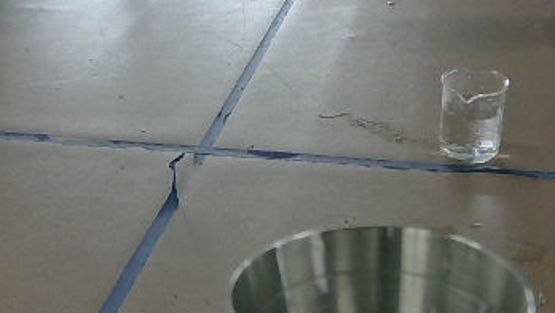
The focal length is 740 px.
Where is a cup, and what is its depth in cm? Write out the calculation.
Position in the image: (474, 134)
Endpoints: (440, 114), (501, 117)
Size in the image = sqrt((501 - 440)^2 + (117 - 114)^2) = 61 px
Actual size: about 4.5 cm
Depth = focal length * actual size / size in the image = 740 * 4.5 / 61 = 54.6 cm
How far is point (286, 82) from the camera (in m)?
0.690
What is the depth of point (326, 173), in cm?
55.3
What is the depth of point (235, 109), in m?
0.644
